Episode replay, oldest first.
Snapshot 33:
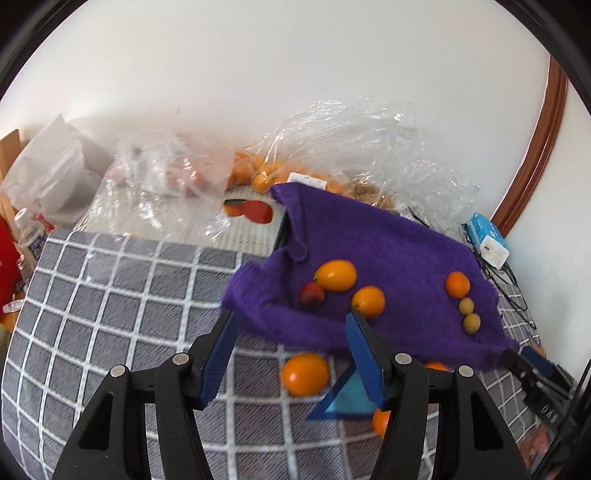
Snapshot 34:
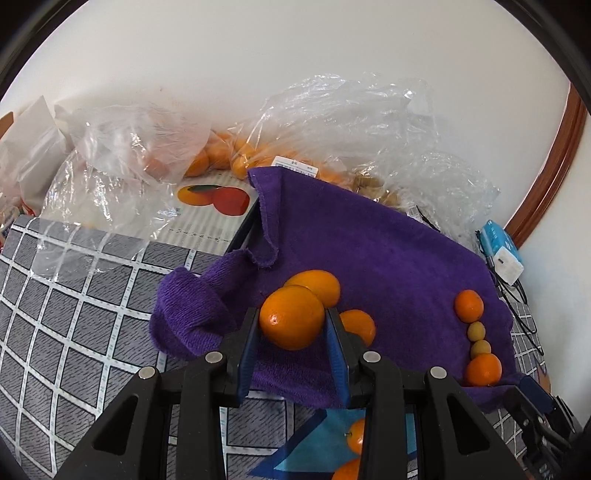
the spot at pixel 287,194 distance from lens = 235 millimeters.
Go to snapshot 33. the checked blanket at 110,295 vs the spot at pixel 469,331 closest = The checked blanket at 110,295.
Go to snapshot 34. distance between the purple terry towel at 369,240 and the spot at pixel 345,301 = 97 millimeters.
